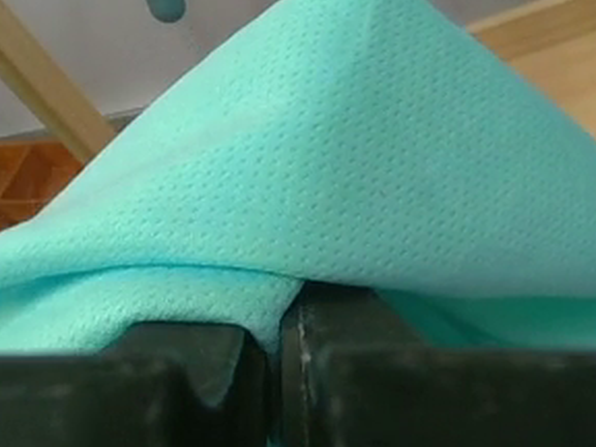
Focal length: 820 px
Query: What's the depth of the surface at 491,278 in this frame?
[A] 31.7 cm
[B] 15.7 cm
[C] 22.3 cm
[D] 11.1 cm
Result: D
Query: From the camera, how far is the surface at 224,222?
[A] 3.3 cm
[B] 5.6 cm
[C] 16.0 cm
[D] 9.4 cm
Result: D
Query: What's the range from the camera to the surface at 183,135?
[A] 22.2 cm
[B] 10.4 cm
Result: B
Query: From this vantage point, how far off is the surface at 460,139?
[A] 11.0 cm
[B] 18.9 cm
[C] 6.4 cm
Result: A
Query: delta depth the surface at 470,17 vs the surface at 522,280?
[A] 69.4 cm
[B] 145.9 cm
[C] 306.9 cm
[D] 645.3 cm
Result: A
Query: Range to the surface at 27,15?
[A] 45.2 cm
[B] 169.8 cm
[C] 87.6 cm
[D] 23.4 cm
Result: C
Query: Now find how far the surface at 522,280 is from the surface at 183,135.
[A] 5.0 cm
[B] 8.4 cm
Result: A
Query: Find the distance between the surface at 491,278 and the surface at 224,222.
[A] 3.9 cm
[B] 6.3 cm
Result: A
